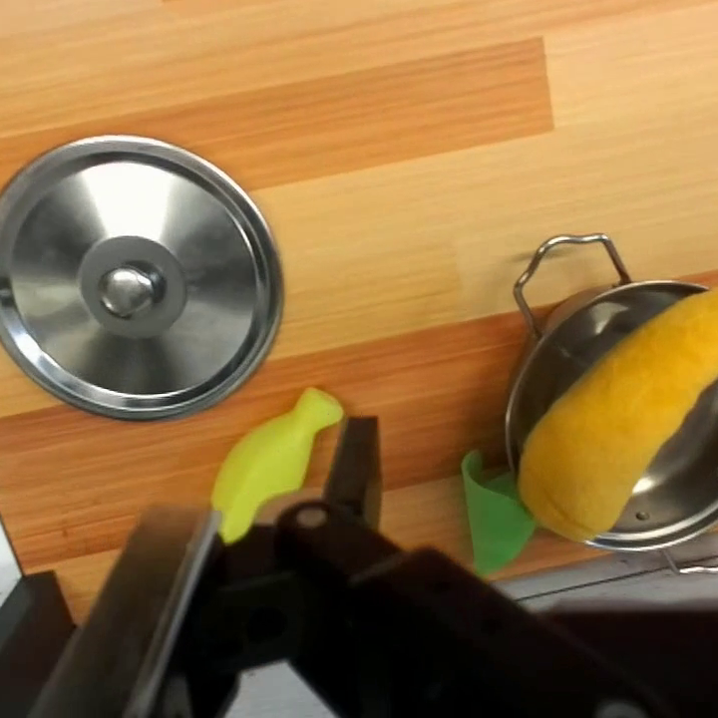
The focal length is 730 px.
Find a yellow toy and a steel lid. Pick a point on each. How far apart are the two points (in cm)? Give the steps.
Yellow toy: at (591, 445), depth ≈ 25.1 cm
Steel lid: at (131, 282), depth ≈ 25.1 cm
Difference across the image ≈ 16.8 cm
Depth difference = 25.1 − 25.1 = 0.0 cm
Distance = √(difference across the image² + depth difference²) = √(16.8² + 0.0²) = 16.8 cm
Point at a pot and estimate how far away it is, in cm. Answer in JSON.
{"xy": [711, 465], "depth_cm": 29.9}
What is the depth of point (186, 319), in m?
0.260
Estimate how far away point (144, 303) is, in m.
0.254
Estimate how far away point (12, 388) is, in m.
0.264
